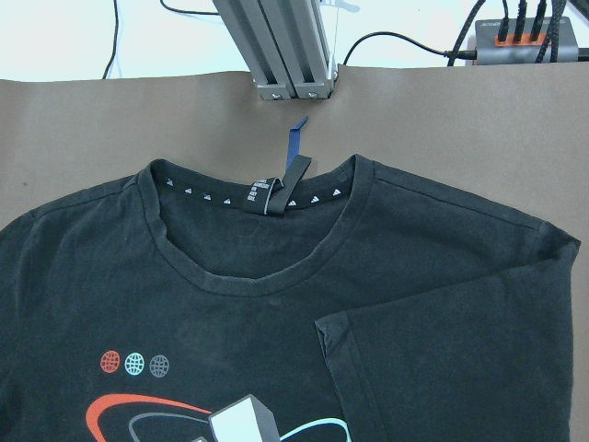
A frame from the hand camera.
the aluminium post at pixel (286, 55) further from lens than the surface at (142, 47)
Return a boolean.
false
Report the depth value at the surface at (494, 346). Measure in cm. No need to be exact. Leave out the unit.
30
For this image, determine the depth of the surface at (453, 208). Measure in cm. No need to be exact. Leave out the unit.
33
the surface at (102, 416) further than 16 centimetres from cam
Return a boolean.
true
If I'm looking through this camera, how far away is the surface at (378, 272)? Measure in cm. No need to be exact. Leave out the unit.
33
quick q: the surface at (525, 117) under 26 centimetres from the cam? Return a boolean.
false
